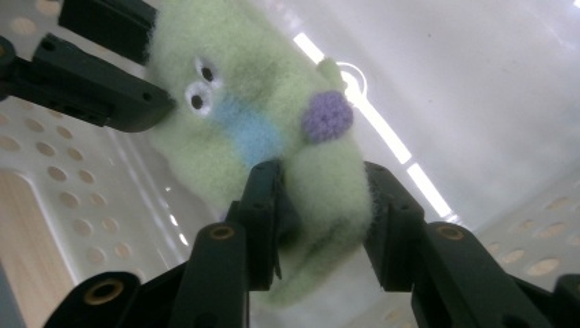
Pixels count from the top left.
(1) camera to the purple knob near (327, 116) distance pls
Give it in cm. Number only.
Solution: 9.5
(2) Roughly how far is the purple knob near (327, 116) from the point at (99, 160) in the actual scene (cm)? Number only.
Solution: 14.5
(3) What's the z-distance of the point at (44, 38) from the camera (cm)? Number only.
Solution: 8.0
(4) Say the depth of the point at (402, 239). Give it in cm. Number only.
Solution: 7.2
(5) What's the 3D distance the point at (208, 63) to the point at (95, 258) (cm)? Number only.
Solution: 10.1
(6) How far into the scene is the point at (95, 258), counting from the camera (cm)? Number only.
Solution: 13.0
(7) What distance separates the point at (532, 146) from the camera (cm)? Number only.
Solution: 13.8
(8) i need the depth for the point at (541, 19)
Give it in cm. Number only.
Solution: 14.5
